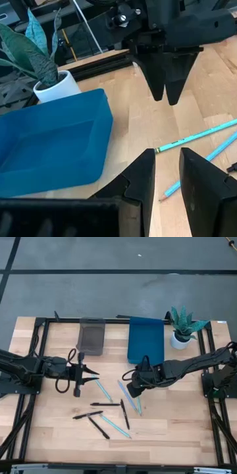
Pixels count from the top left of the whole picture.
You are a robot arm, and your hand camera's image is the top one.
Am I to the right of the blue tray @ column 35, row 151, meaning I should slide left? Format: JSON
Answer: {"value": true}
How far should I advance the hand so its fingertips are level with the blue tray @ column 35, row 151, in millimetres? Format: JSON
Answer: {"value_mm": 300}
